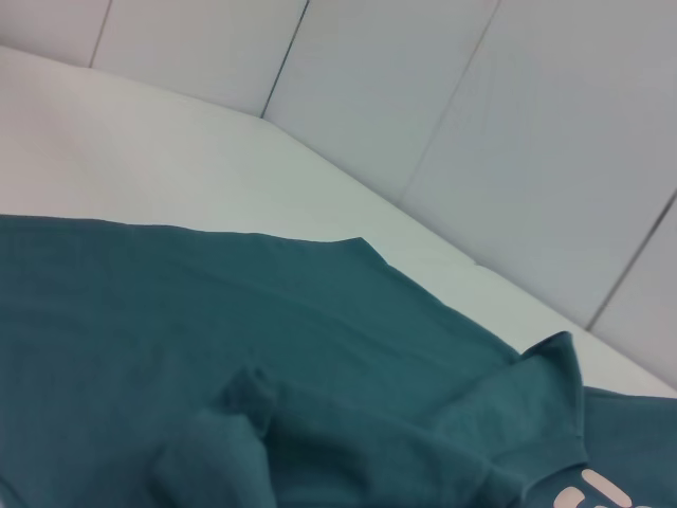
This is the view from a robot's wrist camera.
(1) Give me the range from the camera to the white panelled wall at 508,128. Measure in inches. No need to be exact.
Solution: Approx. 41 inches.
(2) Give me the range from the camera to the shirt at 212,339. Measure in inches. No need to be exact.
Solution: Approx. 17 inches.
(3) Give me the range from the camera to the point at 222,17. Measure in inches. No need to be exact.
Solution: Approx. 46 inches.
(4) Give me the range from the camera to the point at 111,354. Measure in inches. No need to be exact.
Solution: Approx. 15 inches.
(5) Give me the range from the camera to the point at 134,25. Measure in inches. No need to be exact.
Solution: Approx. 42 inches.
